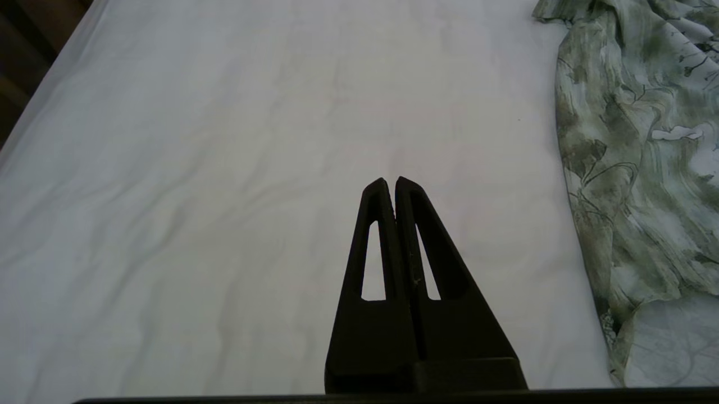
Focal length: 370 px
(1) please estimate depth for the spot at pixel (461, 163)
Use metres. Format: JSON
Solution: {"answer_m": 0.371}
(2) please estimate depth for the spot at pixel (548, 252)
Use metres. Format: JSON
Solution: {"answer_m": 0.319}
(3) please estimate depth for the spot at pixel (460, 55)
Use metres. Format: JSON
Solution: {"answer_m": 0.448}
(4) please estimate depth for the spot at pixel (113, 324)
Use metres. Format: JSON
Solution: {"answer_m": 0.306}
